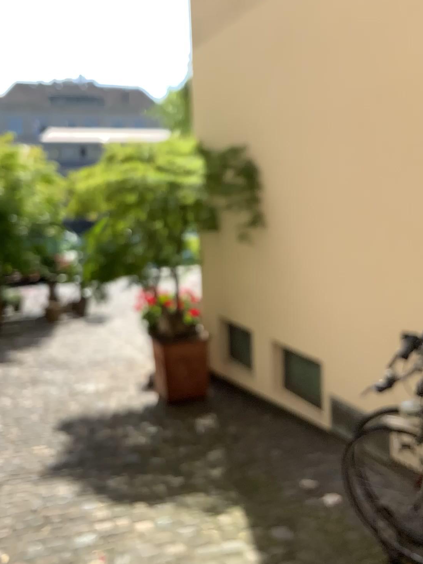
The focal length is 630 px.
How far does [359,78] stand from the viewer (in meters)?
3.60

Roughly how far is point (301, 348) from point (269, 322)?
0.52 m

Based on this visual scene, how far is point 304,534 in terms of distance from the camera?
10.0ft

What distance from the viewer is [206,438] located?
454 centimetres

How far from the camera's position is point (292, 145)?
4378 mm

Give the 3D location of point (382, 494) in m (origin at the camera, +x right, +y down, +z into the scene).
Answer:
(0.87, 1.08, 3.28)

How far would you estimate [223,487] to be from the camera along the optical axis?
364 cm

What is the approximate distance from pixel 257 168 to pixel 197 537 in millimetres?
2798

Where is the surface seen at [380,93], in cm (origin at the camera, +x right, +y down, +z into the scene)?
(92, -103, 344)

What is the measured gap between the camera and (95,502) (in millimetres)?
3491

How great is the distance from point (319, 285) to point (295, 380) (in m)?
0.83

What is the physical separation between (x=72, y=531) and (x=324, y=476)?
1.46 meters

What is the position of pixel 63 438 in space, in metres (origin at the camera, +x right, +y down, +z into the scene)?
(-1.09, 1.15, 4.70)

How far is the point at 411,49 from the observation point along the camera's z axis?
10.4 feet

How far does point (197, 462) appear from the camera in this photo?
160 inches

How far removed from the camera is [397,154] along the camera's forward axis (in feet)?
11.0

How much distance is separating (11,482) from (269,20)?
3.57m
